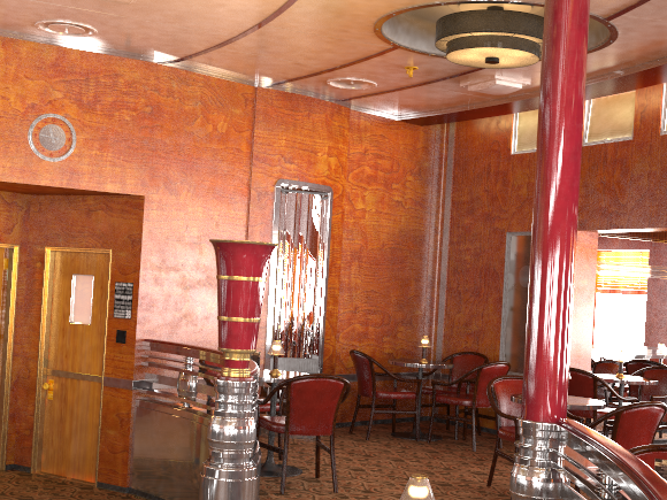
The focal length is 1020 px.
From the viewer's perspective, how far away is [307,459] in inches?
321

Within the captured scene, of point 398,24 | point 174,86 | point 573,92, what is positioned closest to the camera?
point 573,92

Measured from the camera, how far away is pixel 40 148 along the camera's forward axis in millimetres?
7987

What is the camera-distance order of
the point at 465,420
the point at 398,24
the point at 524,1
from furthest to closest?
1. the point at 465,420
2. the point at 398,24
3. the point at 524,1

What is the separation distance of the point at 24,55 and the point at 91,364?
104 inches

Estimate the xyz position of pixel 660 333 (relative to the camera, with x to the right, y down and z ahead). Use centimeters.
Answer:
(330, 85, 1026)

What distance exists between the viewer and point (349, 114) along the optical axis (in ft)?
33.0

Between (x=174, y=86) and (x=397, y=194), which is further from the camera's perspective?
(x=397, y=194)

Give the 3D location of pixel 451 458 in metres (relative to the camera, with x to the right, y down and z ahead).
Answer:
(1.00, 1.77, 8.64)

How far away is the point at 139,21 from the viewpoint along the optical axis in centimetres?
731

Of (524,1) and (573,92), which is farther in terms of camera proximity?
(524,1)

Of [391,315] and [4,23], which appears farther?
[391,315]

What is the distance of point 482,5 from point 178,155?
9.79ft

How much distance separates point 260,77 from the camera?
9.07 metres

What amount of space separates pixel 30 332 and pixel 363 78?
3696 millimetres

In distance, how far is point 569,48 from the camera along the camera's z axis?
4.63m

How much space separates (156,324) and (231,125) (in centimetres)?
189

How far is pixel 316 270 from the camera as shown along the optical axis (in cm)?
982

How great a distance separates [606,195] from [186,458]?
4.38 meters

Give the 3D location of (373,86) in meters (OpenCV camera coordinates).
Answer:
(0.35, -1.46, 9.14)

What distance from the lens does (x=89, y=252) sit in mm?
8753

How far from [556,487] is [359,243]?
5.87 meters

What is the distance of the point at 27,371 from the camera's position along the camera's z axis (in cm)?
905
